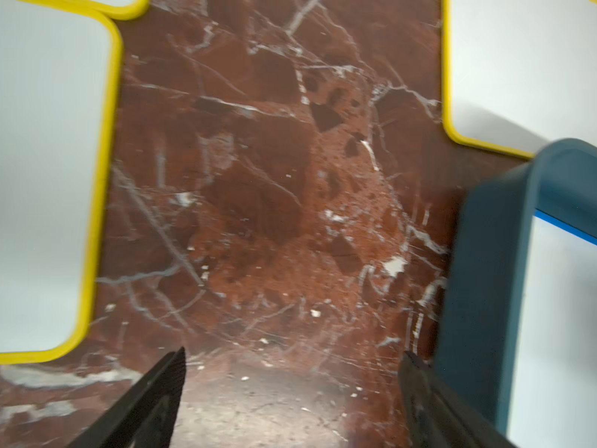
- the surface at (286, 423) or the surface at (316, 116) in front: surface at (286, 423)
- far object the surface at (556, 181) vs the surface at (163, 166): surface at (556, 181)
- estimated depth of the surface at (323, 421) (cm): 18
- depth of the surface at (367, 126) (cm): 22
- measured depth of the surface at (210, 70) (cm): 19
